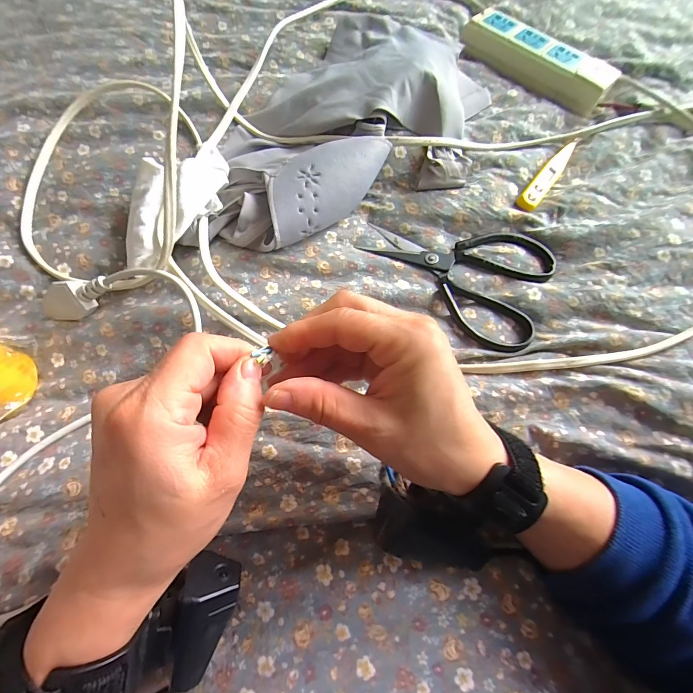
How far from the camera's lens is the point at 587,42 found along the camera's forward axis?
1.391 ft

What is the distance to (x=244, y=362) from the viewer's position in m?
0.170

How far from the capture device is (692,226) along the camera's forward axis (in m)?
0.305

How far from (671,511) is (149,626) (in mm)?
294

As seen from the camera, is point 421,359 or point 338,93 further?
point 338,93

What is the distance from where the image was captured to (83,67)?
0.398 m

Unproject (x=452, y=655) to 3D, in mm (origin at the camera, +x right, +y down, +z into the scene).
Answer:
(67, 194, 209)

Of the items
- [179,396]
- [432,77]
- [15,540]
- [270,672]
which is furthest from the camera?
[432,77]

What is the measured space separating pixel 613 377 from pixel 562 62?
36.0 cm

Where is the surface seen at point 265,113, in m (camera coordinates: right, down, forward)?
(-0.084, -0.244, 0.368)

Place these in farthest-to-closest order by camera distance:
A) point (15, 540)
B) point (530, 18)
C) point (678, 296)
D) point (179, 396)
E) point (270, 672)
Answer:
point (530, 18), point (678, 296), point (15, 540), point (270, 672), point (179, 396)

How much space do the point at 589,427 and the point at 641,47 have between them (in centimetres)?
47.4

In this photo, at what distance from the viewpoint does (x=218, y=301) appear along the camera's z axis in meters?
0.300

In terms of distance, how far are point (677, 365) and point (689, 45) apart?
0.441 m

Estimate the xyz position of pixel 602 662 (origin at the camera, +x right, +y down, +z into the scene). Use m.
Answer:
(0.174, 0.215, 0.226)

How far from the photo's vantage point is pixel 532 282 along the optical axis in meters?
0.312

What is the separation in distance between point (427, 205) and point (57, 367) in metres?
0.365

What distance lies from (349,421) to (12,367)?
28.9cm

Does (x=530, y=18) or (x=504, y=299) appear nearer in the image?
(x=504, y=299)

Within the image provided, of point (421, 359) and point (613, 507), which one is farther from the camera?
point (613, 507)

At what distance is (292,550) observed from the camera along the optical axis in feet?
0.771

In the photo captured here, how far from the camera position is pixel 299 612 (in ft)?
0.703

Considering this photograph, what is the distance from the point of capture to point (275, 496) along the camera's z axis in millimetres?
242
